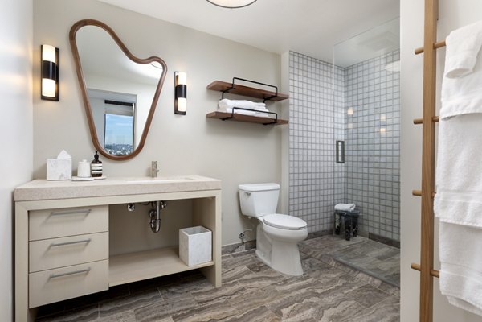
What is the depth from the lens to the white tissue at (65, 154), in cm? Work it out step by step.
Opposite edges: (57, 157), (71, 157)
True span parallel to the image plane ≈ 10.8 cm
Span in the image = 71 - 57 = 14 px
Focal length ≈ 240 px
Depth = focal length * true span / span in the image = 240 * 10.8 / 14 = 185.1 cm
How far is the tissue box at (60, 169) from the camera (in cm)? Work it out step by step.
Opposite edges: (46, 169), (72, 169)
True span parallel to the image plane ≈ 19.1 cm
Span in the image = 72 - 46 = 26 px
Depth = focal length * true span / span in the image = 240 * 19.1 / 26 = 176.3 cm
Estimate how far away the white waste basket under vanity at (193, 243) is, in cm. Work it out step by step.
Opposite edges: (195, 226), (195, 266)
True span parallel to the image plane ≈ 32.1 cm
Span in the image = 266 - 226 = 40 px
Depth = focal length * true span / span in the image = 240 * 32.1 / 40 = 192.6 cm
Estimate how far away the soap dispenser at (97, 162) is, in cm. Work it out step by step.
Opposite edges: (96, 150), (96, 177)
True span parallel to the image plane ≈ 21.6 cm
Span in the image = 177 - 150 = 27 px
Depth = focal length * true span / span in the image = 240 * 21.6 / 27 = 192.0 cm
